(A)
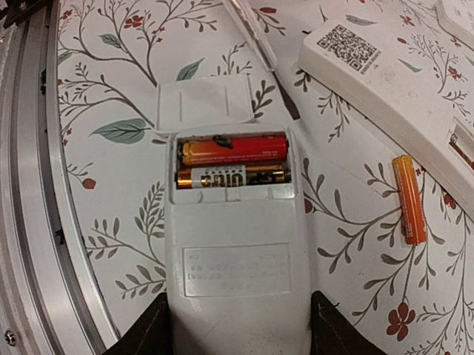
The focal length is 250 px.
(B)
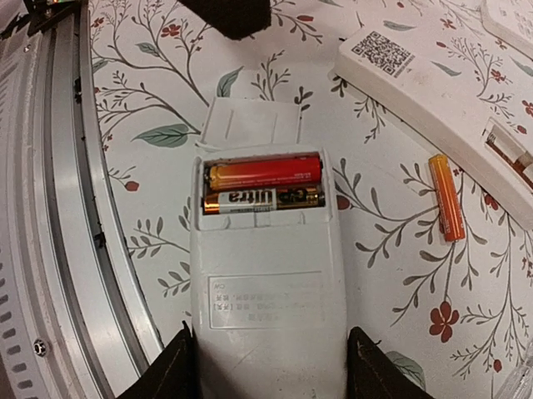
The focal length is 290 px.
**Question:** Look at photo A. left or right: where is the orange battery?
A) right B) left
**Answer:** A) right

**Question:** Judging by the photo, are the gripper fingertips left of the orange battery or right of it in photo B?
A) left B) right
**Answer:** A) left

